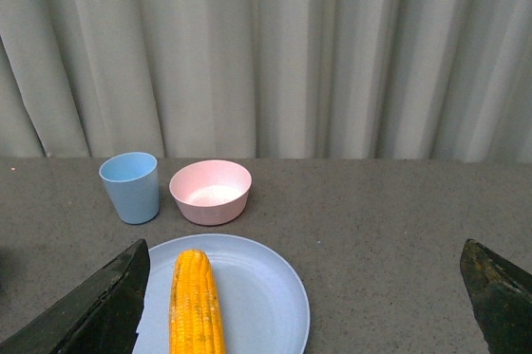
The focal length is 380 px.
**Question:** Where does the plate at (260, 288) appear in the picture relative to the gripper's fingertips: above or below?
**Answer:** Below

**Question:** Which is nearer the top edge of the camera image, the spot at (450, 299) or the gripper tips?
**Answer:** The gripper tips

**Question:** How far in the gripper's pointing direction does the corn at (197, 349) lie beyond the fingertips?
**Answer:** Around 0.123 m

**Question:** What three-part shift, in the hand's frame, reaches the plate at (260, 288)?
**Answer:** Left: 0.015 m, then down: 0.270 m, then forward: 0.228 m

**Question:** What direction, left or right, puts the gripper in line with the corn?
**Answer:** Left

